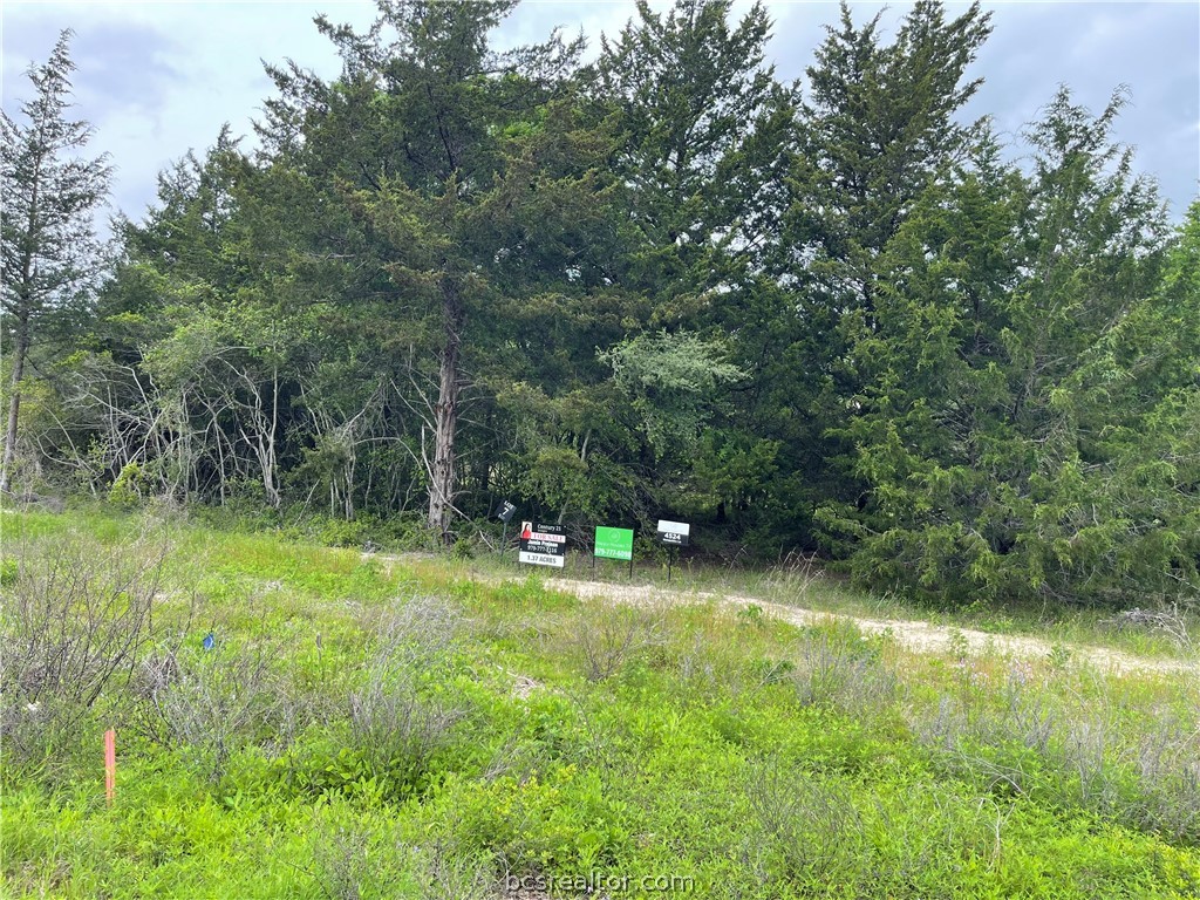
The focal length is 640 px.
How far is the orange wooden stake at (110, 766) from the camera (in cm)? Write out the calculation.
Opposite edges: (109, 728), (111, 803)
True size ≈ 37.8 cm
Apparent size = √((111 - 109)² + (803 - 728)²) = 75 px
Distance from the camera = focal length · true size / apparent size = 640 · 37.8 / 75 = 322.6 cm
